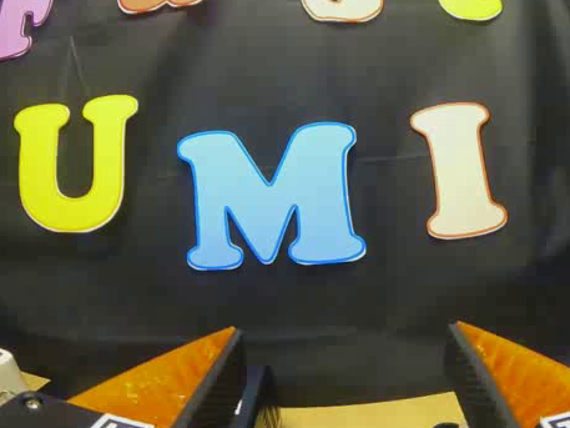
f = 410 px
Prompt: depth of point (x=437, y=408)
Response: roughly 63.4 cm

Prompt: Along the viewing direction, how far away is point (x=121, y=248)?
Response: roughly 75.4 cm

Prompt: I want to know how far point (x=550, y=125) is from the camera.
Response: roughly 66.7 cm

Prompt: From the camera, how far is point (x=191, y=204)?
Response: roughly 74.5 cm

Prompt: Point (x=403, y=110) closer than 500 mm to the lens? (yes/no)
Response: no

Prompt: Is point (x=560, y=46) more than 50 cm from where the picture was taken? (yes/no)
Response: yes

